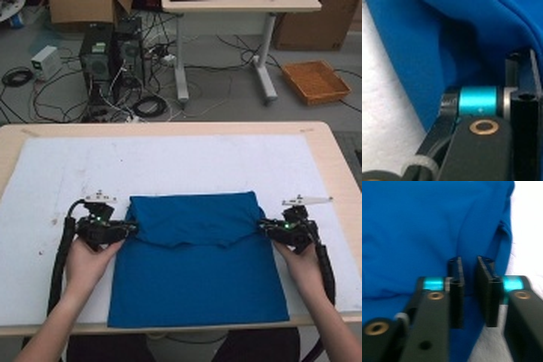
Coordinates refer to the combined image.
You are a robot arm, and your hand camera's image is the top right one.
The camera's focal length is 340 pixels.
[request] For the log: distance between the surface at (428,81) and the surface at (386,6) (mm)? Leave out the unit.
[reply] 33
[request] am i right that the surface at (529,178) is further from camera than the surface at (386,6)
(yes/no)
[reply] No
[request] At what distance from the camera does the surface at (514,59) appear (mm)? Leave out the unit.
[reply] 101
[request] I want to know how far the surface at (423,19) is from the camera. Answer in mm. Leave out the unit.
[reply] 117
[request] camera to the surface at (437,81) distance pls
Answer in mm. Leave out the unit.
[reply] 104
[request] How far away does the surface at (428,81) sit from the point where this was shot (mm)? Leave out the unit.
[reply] 105
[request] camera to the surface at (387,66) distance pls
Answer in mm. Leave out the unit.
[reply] 120
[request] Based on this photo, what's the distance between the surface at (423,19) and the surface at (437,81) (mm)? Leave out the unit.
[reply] 26
